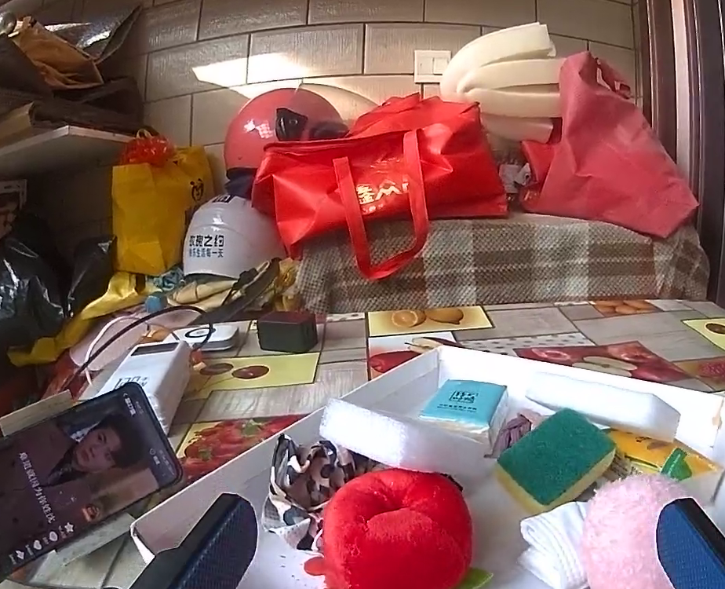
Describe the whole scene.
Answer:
A white open box on a fruit-patterned tablecloth holds a red plush toy, a green and yellow sponge, a blue packet and other soft items. A phone showing a person's face is to the left of the box. Behind the table, red bags sit on a cloth-covered seat against a tiled wall, with helmets and a yellow bag nearby.
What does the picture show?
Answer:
A gripper is over a white box of small items on a table, with bags and helmets behind it.
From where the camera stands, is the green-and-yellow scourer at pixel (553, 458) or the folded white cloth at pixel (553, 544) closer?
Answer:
The folded white cloth.
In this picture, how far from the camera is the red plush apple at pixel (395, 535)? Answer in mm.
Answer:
173 mm.
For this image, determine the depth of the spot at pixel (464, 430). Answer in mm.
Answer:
297 mm.
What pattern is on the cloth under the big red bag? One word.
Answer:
Plaid
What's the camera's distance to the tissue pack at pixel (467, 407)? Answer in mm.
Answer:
316 mm.
